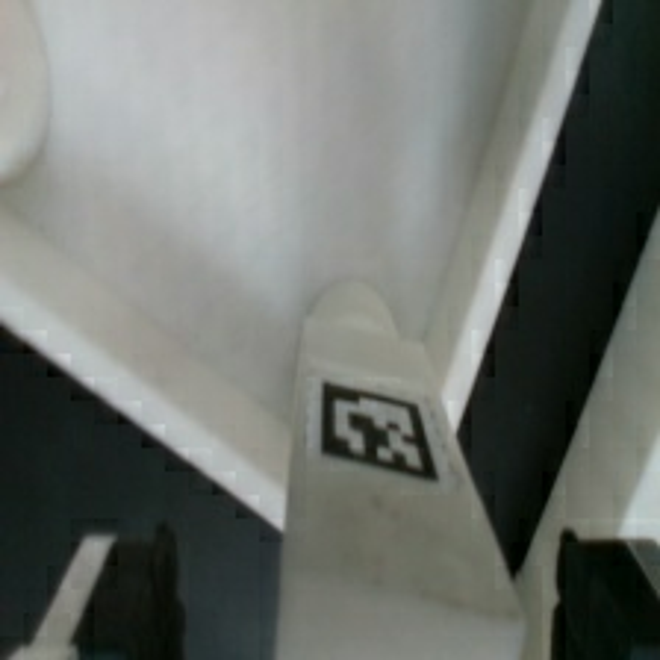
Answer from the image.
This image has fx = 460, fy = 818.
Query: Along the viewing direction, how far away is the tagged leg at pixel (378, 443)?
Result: Its depth is about 8.2 cm.
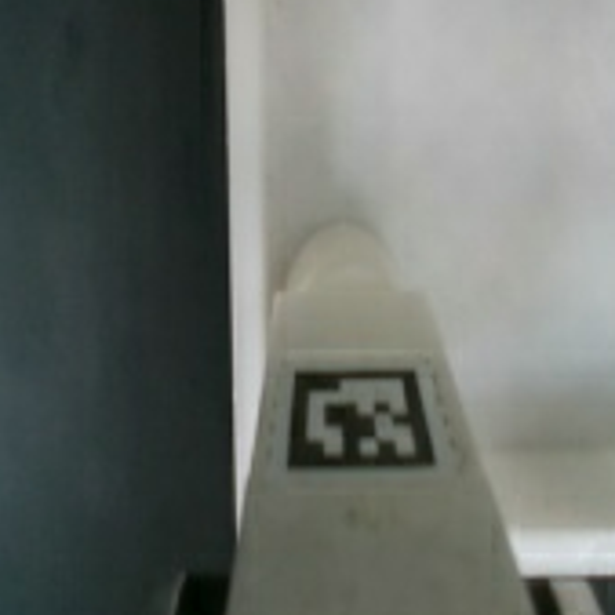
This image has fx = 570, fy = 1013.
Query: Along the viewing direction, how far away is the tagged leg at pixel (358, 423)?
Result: Its depth is about 8.1 cm.
